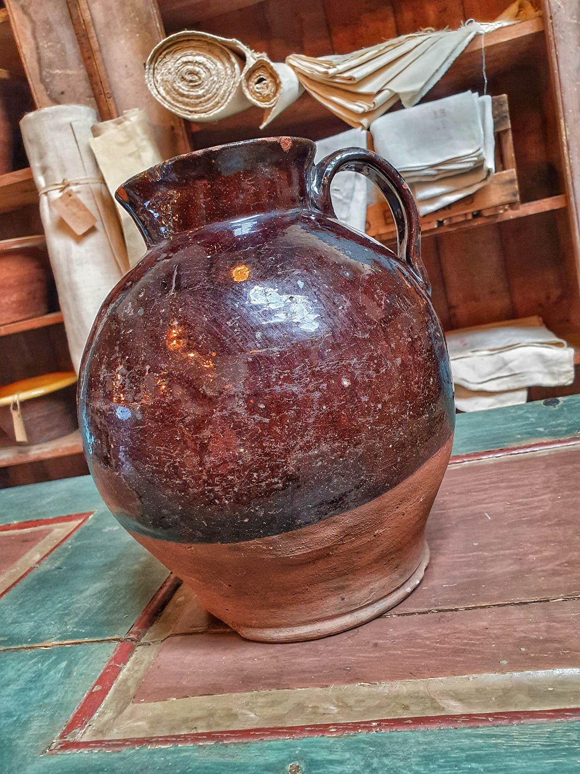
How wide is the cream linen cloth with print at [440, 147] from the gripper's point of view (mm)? Probably around 213 millimetres.
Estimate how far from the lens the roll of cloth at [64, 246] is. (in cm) 181.7 centimetres, roughly.
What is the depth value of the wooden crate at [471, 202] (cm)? 169.6 centimetres, roughly.
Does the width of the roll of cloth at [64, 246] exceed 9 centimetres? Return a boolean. true
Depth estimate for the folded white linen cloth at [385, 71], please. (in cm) The camera is 164.6 centimetres from the folded white linen cloth at [385, 71].
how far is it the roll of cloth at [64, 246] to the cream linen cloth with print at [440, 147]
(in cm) That's roughly 75.0 centimetres.
